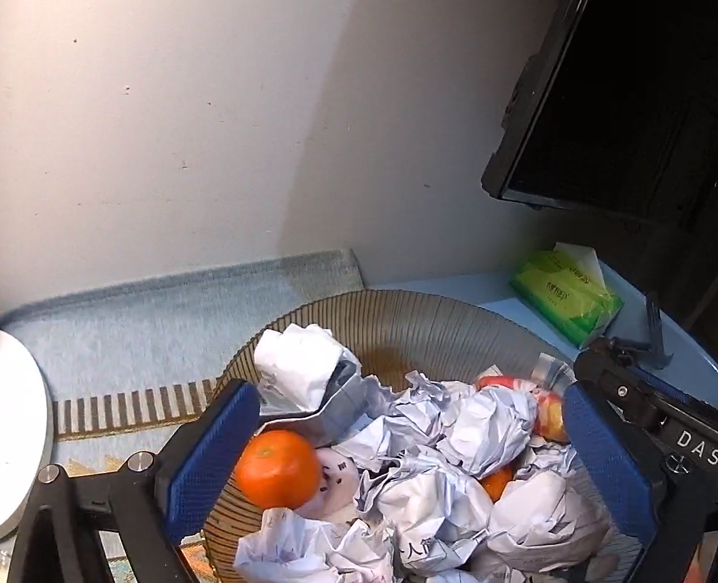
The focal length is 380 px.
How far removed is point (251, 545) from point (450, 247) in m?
0.37

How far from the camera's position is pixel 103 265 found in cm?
23.8

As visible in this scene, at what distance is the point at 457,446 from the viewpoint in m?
0.18

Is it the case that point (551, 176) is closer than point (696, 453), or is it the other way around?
point (696, 453)

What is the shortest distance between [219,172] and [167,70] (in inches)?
3.30

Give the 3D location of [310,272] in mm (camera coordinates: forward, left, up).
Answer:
(334, 44, 17)

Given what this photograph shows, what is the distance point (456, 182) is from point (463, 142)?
0.145 ft

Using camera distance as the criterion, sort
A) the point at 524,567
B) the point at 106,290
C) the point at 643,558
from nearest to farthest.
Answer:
the point at 643,558 → the point at 524,567 → the point at 106,290

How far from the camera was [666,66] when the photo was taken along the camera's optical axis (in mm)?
211

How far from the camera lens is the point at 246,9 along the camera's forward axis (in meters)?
0.18

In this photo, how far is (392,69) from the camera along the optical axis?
24.9 centimetres

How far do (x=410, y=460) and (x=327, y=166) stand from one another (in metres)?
0.22

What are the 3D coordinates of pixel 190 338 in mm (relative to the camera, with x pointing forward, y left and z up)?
(270, 130, -37)

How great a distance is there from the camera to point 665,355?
37.6 cm

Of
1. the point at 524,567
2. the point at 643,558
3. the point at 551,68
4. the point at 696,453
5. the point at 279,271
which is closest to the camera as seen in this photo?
the point at 643,558

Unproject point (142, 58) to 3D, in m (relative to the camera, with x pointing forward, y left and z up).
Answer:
(0.167, 0.135, 0.134)

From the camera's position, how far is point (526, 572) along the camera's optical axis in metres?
0.15

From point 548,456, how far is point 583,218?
47.4 centimetres

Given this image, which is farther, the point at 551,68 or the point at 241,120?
the point at 241,120

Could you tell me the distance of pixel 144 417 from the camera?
20.8 cm

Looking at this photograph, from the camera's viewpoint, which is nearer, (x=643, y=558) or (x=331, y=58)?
(x=643, y=558)

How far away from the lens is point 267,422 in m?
0.17

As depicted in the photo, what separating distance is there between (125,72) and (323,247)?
0.731 feet
